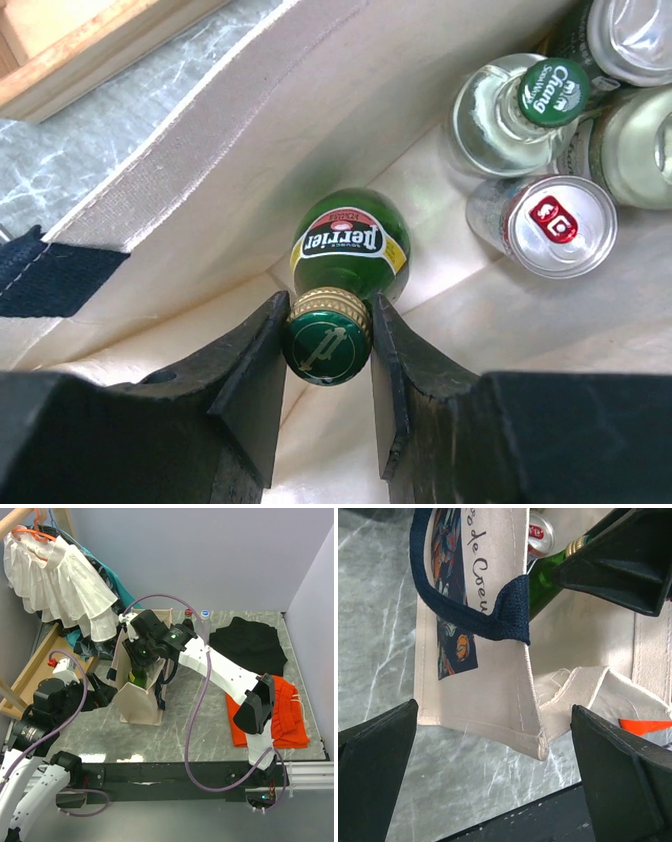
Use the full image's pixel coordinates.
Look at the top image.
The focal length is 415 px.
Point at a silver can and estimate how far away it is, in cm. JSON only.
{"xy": [550, 221], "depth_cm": 20.4}
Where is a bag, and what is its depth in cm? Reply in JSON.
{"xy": [264, 136], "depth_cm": 13.4}
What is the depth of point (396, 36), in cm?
13.7
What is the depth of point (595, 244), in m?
0.202
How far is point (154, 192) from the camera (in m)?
0.119
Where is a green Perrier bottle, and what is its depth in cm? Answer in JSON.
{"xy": [351, 237], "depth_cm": 17.3}
